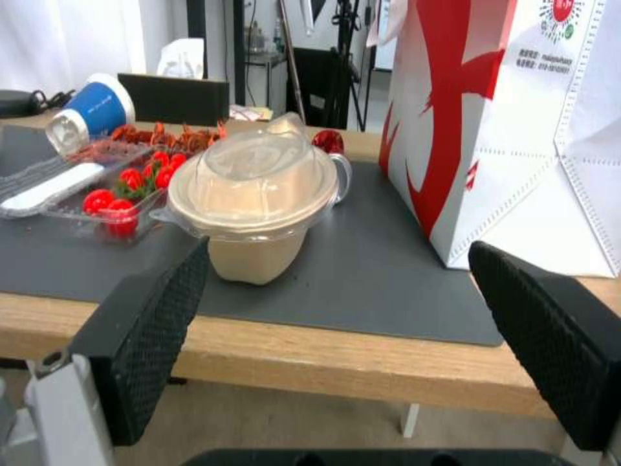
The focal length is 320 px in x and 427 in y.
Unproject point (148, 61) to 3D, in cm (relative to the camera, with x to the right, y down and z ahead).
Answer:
(-43.9, -34.5, 84.3)

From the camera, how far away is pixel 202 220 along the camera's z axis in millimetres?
236

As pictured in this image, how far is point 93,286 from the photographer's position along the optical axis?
0.886 ft

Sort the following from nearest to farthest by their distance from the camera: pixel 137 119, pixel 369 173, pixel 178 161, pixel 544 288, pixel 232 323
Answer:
pixel 544 288
pixel 232 323
pixel 178 161
pixel 369 173
pixel 137 119

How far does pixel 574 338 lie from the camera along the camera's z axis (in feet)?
0.245

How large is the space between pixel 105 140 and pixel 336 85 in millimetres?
1943

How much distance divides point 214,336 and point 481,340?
0.209m

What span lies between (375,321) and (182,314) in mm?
188

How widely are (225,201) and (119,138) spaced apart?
1.271 ft

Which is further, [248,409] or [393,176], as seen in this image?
[248,409]

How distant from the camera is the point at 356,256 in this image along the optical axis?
1.101ft

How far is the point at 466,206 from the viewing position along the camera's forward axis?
1.000ft

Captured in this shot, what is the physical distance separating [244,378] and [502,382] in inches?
7.13

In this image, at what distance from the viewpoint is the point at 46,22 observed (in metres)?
0.792

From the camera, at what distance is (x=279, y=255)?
0.895 ft

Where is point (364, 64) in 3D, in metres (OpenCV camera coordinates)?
(0.433, -1.021, 2.540)

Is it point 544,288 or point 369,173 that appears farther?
point 369,173

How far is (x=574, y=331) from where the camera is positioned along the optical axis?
7.6cm

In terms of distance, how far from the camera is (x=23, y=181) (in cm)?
39.7

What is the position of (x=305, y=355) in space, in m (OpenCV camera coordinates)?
(-0.004, 0.067, 0.227)

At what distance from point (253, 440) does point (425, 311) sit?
929 mm

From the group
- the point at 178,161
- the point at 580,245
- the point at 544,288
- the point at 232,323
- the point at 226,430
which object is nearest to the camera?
the point at 544,288

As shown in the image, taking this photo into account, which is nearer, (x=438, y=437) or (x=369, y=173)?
(x=369, y=173)
